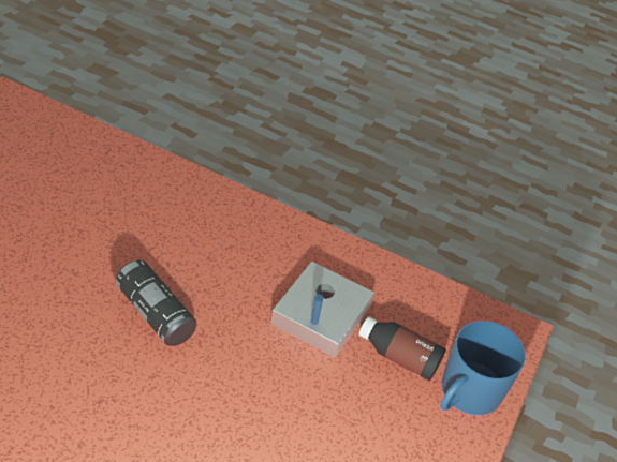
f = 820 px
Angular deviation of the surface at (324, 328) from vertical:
89°
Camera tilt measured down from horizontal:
46°
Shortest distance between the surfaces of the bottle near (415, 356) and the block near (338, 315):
0.014m
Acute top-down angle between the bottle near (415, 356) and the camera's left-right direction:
31°
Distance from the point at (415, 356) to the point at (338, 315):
0.127m
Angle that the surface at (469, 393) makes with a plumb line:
2°
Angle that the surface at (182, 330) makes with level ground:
89°
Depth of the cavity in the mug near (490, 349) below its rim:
0.091m
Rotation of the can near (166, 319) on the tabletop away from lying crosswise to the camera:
51°
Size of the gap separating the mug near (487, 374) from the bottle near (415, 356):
0.008m
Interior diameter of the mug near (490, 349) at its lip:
0.092m
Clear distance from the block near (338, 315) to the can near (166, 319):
0.107m
